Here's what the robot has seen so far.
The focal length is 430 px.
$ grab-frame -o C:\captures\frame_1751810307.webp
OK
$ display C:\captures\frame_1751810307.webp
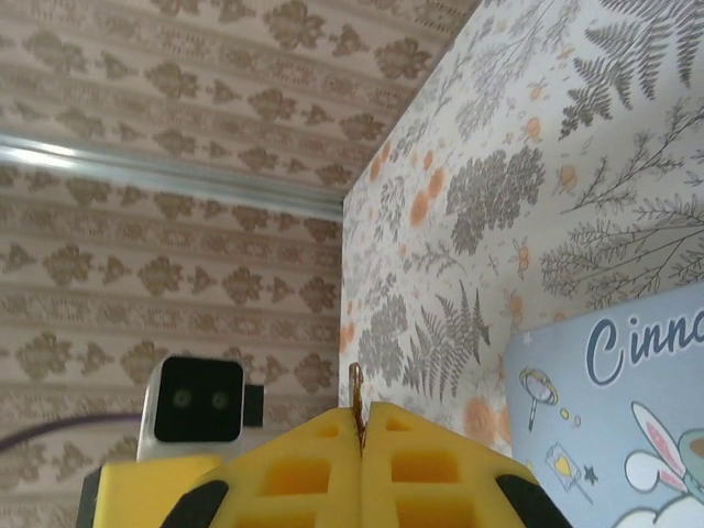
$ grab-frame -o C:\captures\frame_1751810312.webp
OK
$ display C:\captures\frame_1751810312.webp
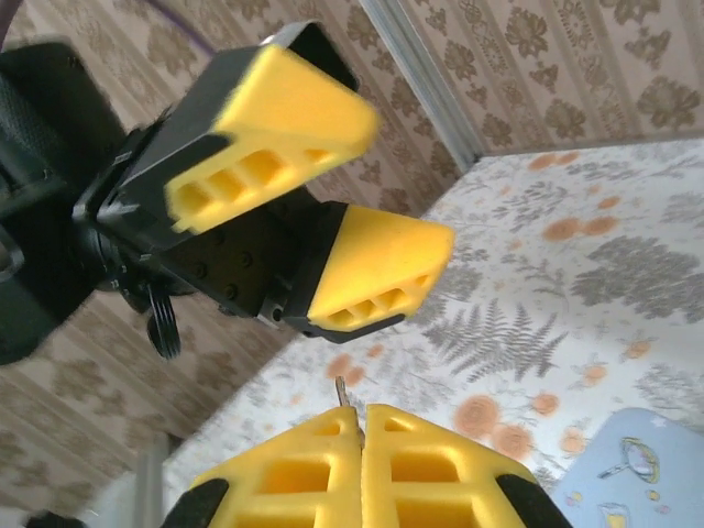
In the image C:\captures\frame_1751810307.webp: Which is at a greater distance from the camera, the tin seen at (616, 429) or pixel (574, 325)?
pixel (574, 325)
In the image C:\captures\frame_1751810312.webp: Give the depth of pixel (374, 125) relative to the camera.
about 111mm
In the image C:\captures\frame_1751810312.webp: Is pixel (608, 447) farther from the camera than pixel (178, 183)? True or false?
true
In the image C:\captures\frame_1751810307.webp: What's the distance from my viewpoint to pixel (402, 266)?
about 503mm
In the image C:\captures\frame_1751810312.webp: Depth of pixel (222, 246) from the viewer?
about 163mm
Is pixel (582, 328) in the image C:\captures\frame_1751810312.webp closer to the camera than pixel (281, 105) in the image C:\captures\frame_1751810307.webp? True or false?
true
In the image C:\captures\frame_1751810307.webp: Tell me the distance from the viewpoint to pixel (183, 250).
about 740mm
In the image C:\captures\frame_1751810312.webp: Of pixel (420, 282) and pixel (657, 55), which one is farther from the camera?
pixel (657, 55)
